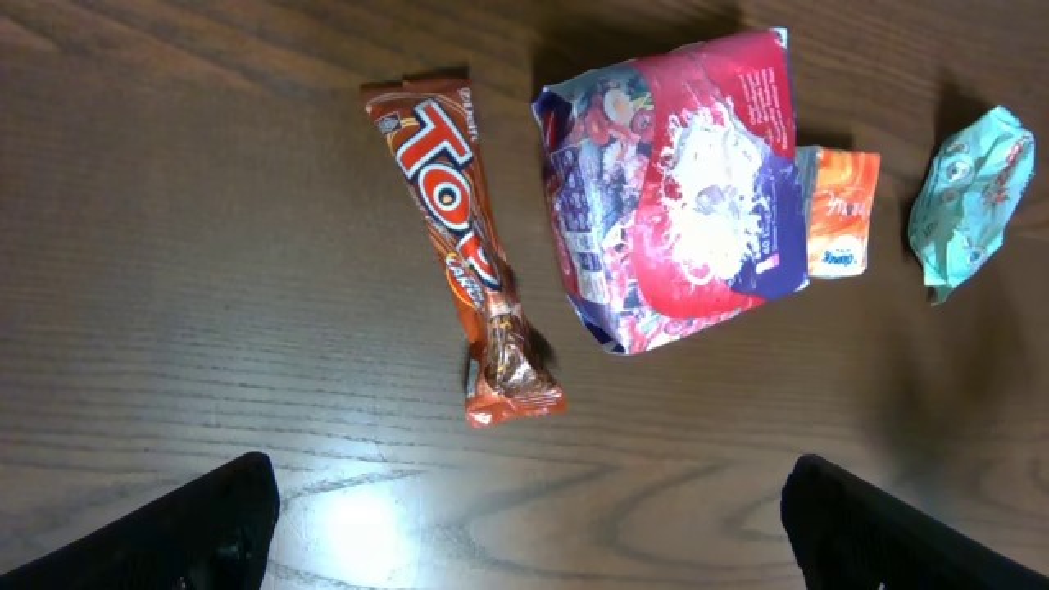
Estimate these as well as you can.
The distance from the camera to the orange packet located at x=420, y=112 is 23.4 cm.
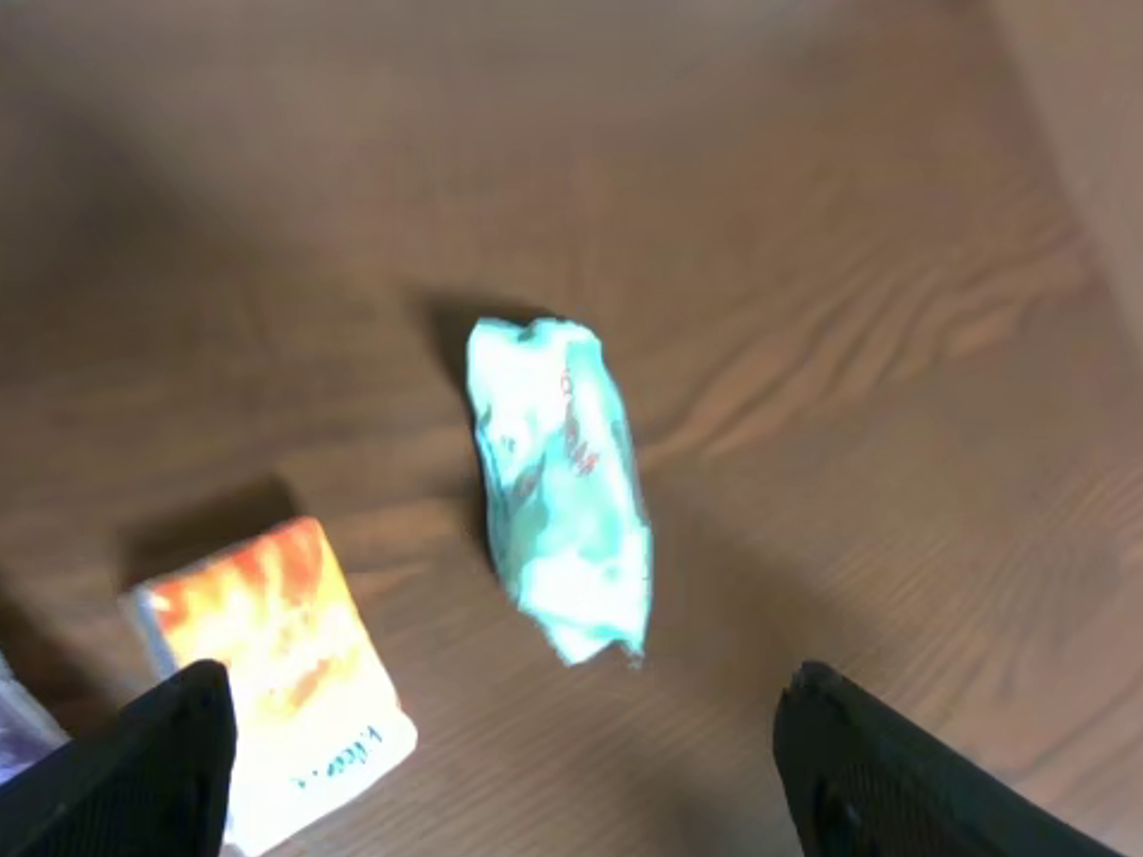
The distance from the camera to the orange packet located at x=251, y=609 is 20.2 cm.
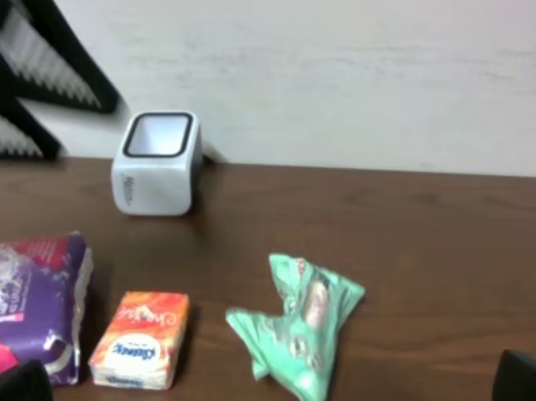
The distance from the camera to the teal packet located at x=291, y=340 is 27.8 cm.
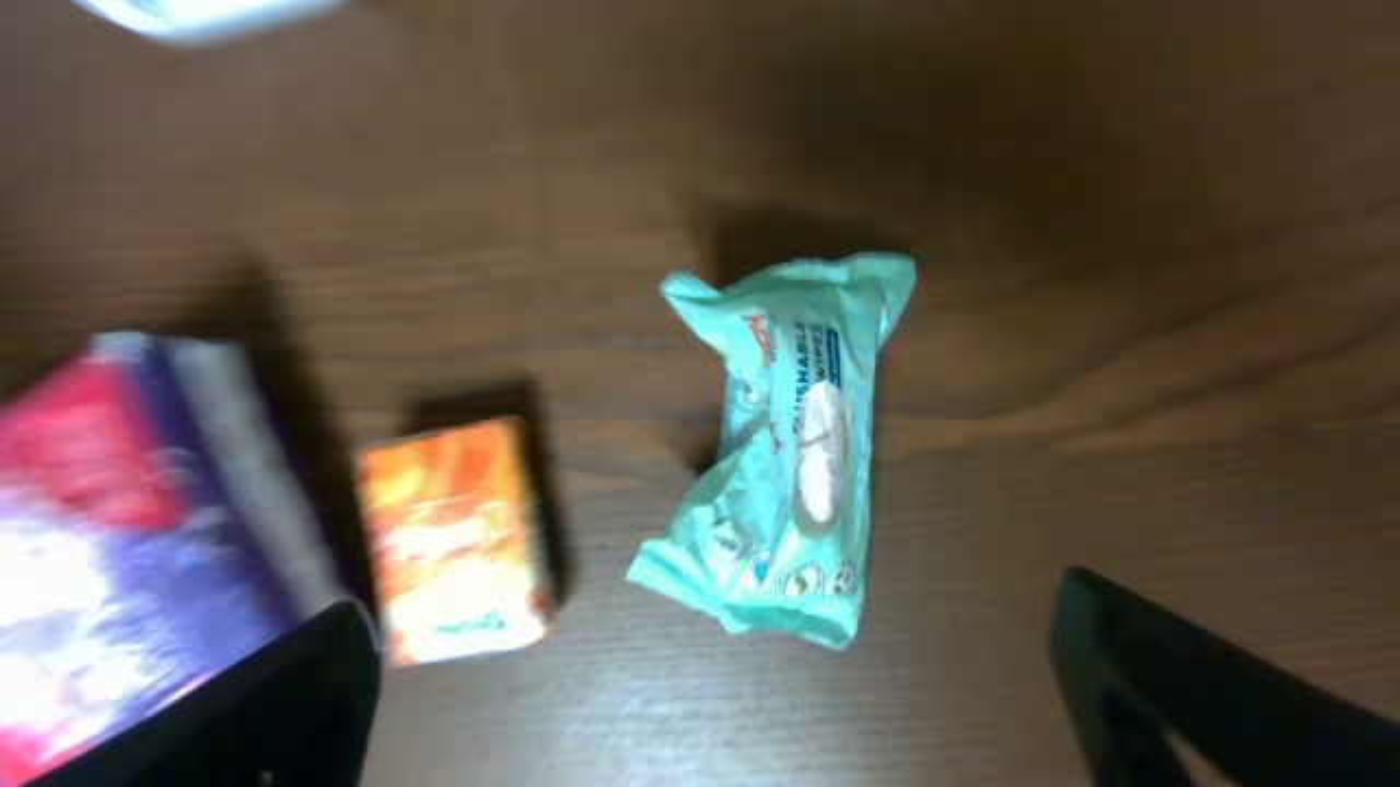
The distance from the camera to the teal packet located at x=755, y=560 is 20.9 cm.
